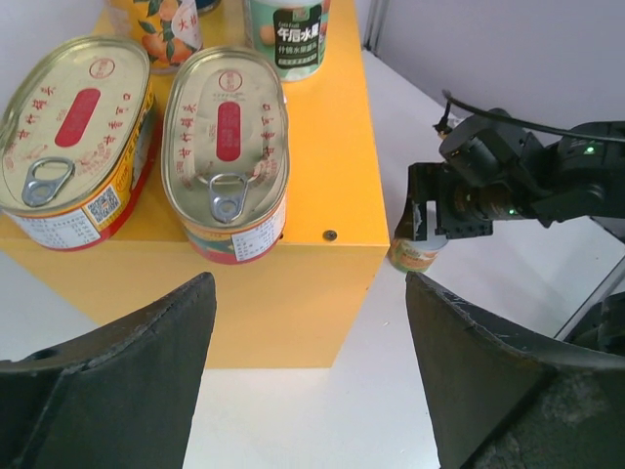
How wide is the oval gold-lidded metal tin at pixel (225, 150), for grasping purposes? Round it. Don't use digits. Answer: Three inches.
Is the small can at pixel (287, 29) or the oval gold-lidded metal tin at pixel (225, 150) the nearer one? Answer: The oval gold-lidded metal tin.
